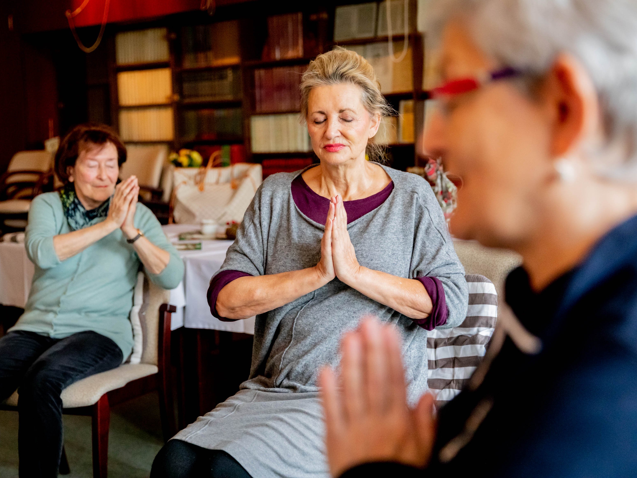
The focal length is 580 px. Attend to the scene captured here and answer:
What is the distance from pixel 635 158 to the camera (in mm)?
441

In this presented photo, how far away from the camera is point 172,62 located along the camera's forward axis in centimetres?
580

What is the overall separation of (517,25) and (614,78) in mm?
84

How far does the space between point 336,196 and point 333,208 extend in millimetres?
63

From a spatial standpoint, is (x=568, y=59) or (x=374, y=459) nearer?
(x=568, y=59)

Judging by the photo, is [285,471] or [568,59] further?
[285,471]

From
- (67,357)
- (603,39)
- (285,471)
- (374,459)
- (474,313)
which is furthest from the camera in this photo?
(67,357)

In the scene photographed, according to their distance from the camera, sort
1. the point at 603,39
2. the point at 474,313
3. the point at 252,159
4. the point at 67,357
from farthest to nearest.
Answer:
the point at 252,159
the point at 67,357
the point at 474,313
the point at 603,39

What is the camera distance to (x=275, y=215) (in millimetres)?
1582

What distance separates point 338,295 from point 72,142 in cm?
135

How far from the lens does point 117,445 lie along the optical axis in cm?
250

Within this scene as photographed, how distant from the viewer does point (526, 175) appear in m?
0.47

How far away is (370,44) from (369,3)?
1.11 feet

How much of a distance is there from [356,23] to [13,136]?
3.92 metres

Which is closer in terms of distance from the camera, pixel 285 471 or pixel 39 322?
pixel 285 471

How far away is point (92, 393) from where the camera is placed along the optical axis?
189cm

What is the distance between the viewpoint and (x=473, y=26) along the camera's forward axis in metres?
0.50

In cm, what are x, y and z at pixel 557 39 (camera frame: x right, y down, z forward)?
(18, -15, 44)

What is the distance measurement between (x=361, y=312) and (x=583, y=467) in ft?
3.44

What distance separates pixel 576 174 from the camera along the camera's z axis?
45cm

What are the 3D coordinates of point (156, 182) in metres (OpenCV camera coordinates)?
(-1.50, -0.52, 5.40)

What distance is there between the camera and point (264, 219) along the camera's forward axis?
1.58 metres

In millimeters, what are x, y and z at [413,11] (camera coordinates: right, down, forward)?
(772, -1845, 4761)
